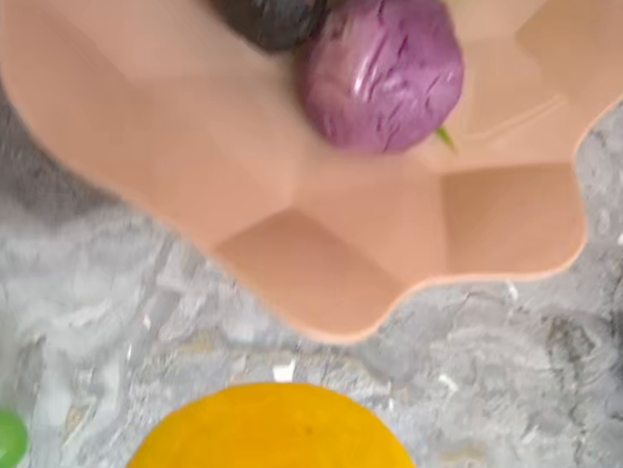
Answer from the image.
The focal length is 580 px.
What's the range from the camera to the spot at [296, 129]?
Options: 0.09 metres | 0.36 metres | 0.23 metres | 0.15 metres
0.23 metres
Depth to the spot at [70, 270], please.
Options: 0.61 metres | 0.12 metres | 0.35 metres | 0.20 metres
0.20 metres
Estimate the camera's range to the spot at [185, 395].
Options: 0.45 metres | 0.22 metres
0.22 metres
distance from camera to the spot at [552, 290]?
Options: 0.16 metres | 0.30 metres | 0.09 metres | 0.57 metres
0.30 metres
